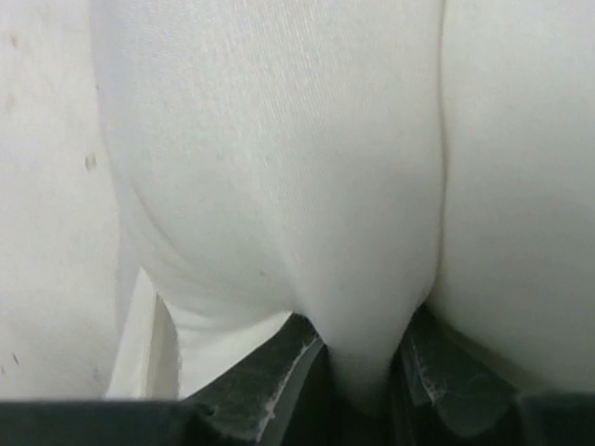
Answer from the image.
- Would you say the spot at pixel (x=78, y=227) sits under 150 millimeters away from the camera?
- no
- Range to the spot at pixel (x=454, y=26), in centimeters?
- about 14 centimeters
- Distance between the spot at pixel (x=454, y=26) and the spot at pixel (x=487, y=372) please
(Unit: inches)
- about 4 inches
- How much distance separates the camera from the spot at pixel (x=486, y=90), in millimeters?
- about 141 millimeters
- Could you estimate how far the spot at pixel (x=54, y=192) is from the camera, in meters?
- about 0.32 meters
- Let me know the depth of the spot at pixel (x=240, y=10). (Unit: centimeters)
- about 13 centimeters
